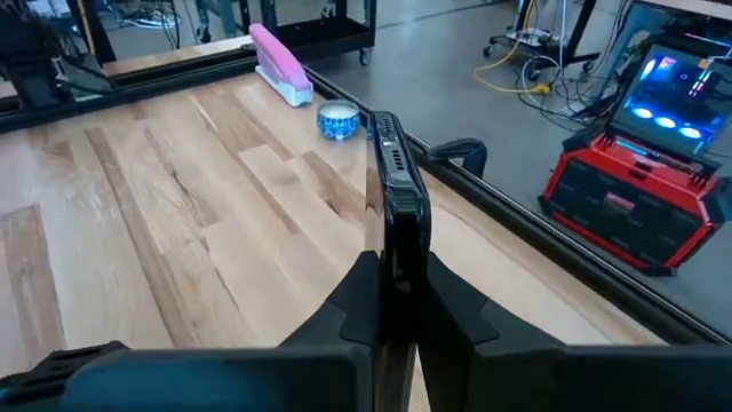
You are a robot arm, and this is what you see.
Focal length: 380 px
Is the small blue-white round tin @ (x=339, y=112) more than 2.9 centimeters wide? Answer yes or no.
yes

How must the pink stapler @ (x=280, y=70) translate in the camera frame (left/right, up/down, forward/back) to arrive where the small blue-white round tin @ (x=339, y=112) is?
right 9.8 centimeters, then down 8.6 centimeters, then back 7.0 centimeters

